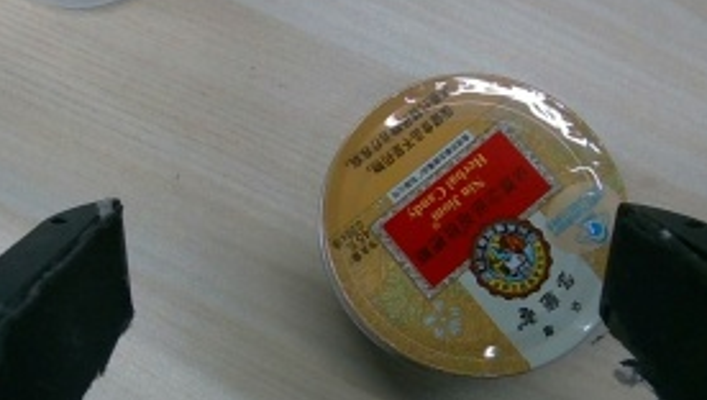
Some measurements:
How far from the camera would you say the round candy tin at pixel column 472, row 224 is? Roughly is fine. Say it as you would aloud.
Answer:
Thirteen centimetres.
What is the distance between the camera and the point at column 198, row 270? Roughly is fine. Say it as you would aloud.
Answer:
Fifteen centimetres.
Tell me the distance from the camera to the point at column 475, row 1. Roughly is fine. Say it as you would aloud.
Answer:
Sixteen centimetres.
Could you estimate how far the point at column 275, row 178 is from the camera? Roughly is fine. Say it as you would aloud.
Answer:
Fifteen centimetres.
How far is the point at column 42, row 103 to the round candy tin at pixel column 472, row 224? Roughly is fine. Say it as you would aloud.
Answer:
Twelve centimetres.
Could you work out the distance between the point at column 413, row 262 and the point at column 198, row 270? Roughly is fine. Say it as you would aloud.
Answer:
Six centimetres.
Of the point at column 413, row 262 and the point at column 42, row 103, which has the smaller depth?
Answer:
The point at column 413, row 262.
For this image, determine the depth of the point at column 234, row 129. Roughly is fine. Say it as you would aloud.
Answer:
Fifteen centimetres.
